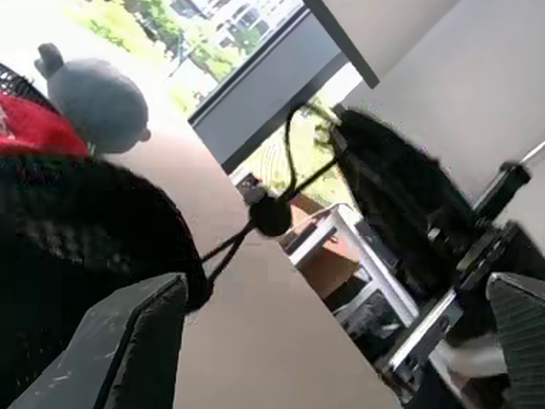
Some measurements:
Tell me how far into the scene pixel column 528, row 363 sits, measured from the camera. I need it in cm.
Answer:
around 8.9 centimetres
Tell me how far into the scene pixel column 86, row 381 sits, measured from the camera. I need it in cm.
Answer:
around 6.6 centimetres
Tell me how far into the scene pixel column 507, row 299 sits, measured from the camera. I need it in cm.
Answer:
around 9.9 centimetres
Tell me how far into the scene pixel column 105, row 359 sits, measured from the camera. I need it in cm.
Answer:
around 6.9 centimetres
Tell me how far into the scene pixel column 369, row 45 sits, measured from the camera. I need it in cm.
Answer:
around 111.4 centimetres
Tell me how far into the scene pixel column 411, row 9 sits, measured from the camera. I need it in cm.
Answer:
around 110.4 centimetres
